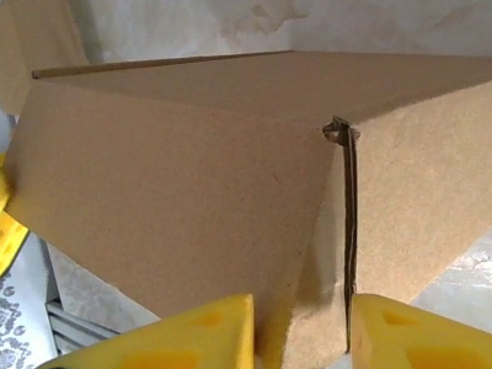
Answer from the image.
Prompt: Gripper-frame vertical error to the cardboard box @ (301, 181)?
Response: 2.2 cm up.

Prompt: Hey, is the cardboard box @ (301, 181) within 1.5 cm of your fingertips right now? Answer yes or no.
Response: No.

